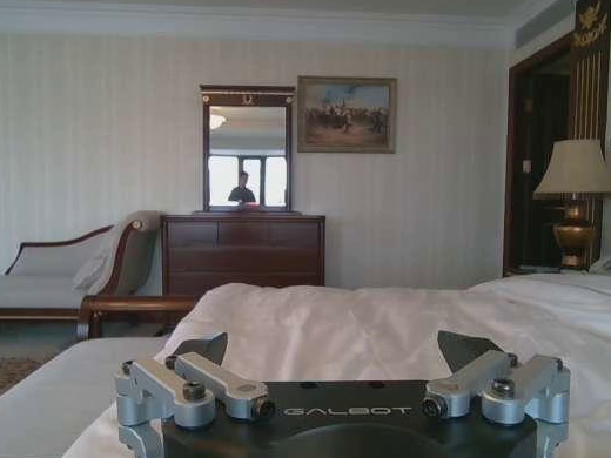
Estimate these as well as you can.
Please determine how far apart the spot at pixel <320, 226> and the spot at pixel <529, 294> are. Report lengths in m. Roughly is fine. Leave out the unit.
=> 1.9
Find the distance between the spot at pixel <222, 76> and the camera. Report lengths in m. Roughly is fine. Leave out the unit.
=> 3.7
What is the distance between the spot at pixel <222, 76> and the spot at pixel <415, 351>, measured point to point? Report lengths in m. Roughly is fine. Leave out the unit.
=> 3.2
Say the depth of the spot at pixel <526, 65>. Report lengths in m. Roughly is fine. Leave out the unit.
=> 3.6
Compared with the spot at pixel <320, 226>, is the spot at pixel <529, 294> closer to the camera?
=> yep
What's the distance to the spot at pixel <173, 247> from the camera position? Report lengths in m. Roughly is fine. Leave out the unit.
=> 3.3
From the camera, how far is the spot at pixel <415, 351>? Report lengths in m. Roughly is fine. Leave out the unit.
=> 1.0
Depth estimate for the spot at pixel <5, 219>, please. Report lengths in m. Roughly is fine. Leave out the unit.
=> 3.7
